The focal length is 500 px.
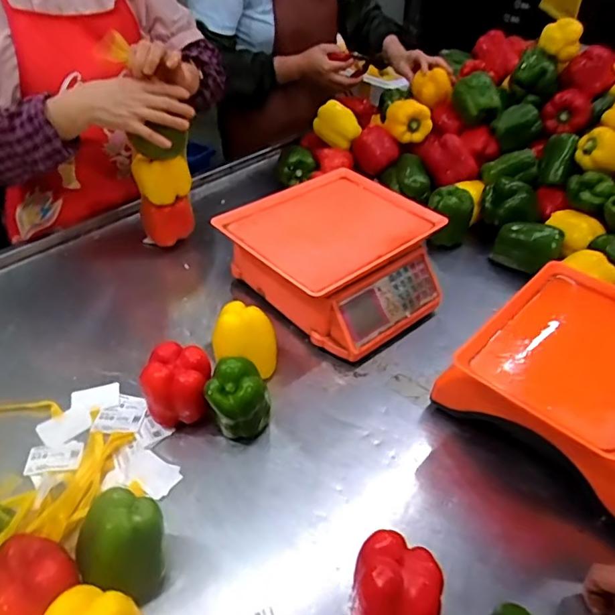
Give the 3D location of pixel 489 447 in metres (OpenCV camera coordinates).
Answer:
(0.231, 0.178, 0.641)

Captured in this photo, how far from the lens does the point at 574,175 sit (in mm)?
904

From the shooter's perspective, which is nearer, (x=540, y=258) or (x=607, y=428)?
(x=607, y=428)

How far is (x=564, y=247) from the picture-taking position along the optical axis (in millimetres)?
872

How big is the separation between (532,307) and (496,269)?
27.0cm

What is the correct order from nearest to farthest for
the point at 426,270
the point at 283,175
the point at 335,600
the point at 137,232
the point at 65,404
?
the point at 335,600 < the point at 65,404 < the point at 426,270 < the point at 137,232 < the point at 283,175

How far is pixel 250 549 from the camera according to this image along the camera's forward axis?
0.54m

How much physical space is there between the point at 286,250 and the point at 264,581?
0.42m

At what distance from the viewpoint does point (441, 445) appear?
62.8 centimetres

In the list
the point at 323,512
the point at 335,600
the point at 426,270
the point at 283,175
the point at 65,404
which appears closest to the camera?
the point at 335,600

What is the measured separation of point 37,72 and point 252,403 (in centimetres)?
66.3

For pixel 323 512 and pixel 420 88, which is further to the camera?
pixel 420 88

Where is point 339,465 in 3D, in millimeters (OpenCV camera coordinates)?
(38, 190, 607)

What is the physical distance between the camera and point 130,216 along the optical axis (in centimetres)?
99.3

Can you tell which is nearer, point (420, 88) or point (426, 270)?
point (426, 270)

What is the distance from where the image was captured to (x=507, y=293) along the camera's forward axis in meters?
0.88

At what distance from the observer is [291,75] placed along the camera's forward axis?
1158 mm

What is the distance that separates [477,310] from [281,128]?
71.3 cm

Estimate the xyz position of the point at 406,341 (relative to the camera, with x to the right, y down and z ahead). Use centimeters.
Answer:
(14.9, 5.1, 75.7)

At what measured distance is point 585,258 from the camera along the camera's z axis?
79.8cm

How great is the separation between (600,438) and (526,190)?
514 millimetres

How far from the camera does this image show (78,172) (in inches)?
36.55

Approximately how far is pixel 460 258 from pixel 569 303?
29.4cm
